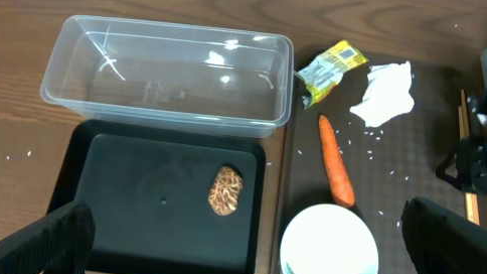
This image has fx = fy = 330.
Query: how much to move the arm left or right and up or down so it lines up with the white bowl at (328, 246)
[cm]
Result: right: 10.5 cm; down: 28.7 cm
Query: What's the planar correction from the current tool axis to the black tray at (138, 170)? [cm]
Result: left: 15.9 cm; down: 22.6 cm
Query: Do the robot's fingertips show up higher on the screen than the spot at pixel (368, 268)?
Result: yes
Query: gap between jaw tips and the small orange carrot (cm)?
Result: 38.6 cm
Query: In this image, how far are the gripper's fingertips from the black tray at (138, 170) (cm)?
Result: 41.4 cm
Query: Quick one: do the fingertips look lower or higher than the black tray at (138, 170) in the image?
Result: lower
